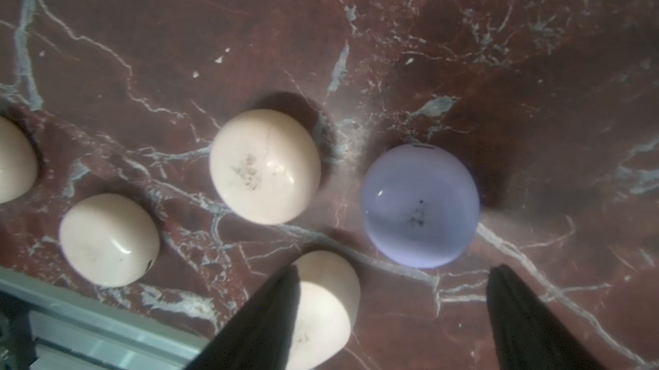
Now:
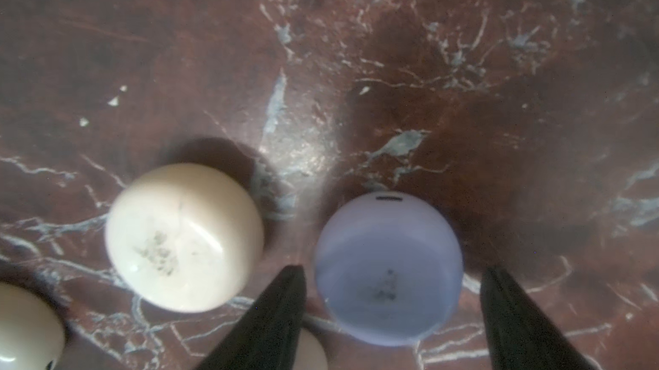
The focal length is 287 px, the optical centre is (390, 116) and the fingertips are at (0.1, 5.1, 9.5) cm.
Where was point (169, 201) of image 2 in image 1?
[259, 133]
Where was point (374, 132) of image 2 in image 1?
[415, 95]
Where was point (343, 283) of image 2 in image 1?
[383, 209]
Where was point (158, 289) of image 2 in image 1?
[244, 201]
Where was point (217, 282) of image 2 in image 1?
[287, 200]
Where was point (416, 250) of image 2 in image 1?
[443, 186]
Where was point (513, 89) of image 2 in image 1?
[531, 66]
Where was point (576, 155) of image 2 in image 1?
[582, 126]
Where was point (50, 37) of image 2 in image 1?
[181, 9]
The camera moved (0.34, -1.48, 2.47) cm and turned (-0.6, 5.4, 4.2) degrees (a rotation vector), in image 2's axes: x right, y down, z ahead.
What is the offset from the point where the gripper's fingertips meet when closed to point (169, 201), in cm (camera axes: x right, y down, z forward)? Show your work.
Same point in image 1: (259, 133)
Lens distortion: small
Corrected for the turn = (259, 133) rotated by (0.6, -5.4, -4.2) degrees = (226, 142)
Disparity in y = 142 - 201 = -59 px
Pixels from centre = 142 - 116 = 26 px
Depth = (focal length × move down - pixels from centre × move ahead) / disparity = (287 × (-1.48) - 26 × 2.47) / (-59) = (-424.76 - 64.22) / (-59) = -488.98 / (-59) = 8.3 cm
Right of the camera ≈ -6.4 cm
Down from the camera ≈ 2.3 cm
Offset = (right, down, depth) - fingertips = (-6.4, 2.3, 8.3) - (0.1, 5.1, 9.5) = (-6.5, -2.8, -1.2) cm
Between the fingers? no
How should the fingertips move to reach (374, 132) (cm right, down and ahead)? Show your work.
Same point in image 1: (415, 95)
Lens distortion: small, but non-square pixels can throw off triangulation
Depth ≈ 9.7 cm
Right of the camera = (x - centre x) × depth / focal length = (374 - 390) × 9.7 / 287 = -0.5 cm
Down from the camera = (y - centre y) × depth / focal length = (132 - 116) × 9.7 / 287 = 0.5 cm
Offset = (right, down, depth) - fingertips = (-0.5, 0.5, 9.7) - (0.1, 5.1, 9.5) = (-0.6, -4.6, 0.2) cm
Between the fingers? no
